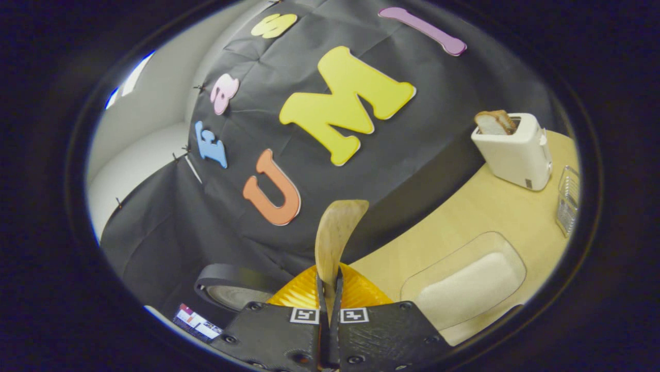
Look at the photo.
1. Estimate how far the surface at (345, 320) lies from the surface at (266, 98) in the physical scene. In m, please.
0.698
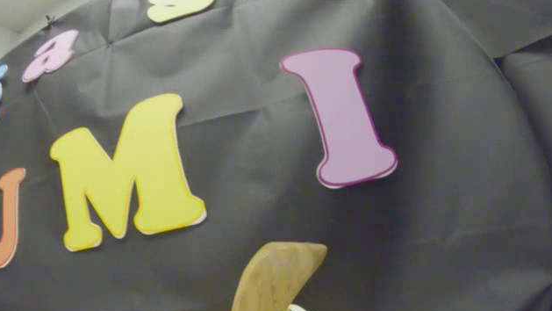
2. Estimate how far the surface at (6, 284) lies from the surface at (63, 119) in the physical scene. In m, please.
0.533
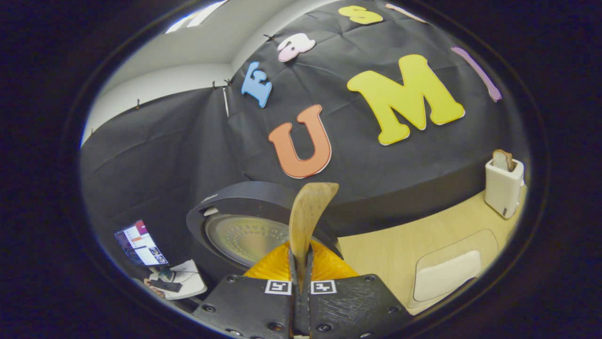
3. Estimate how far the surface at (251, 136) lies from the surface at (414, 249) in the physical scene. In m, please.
1.004
